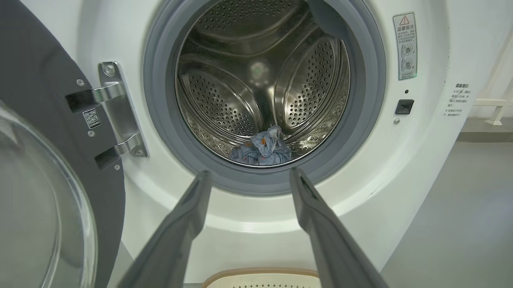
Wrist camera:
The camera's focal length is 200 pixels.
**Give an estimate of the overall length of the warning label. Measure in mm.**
83 mm

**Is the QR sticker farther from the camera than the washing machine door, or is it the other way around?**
the QR sticker

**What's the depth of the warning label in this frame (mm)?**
242 mm

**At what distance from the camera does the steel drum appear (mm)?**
600 mm

